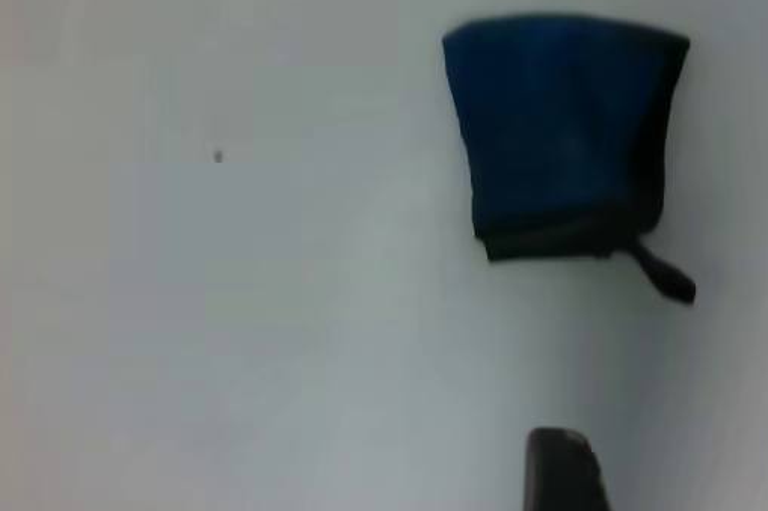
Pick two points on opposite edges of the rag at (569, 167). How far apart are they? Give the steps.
True size ≈ 11.5 cm
Endpoints: (564, 14), (572, 257)
Size in the image = √((572 − 564)² + (257 − 14)²) = 243 px
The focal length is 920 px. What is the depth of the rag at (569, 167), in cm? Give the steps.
Depth = focal length × true size / size in the image = 920 × 11.5 / 243 = 43.5 cm
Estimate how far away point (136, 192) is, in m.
0.46
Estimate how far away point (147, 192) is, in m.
0.46
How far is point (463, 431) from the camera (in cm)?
46.0
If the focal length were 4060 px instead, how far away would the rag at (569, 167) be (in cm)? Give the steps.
Depth = focal length × true size / size in the image = 4060 × 11.5 / 243 = 192.1 cm
